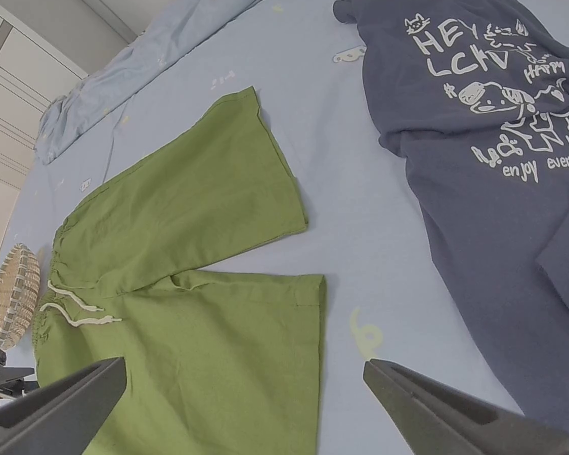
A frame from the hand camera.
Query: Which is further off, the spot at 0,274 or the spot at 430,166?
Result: the spot at 0,274
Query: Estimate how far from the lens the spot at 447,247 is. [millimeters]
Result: 187 millimeters
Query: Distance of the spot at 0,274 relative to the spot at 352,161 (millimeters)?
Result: 875 millimeters
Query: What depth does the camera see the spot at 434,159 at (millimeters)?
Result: 214 millimeters
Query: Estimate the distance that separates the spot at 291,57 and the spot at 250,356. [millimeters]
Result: 413 millimeters
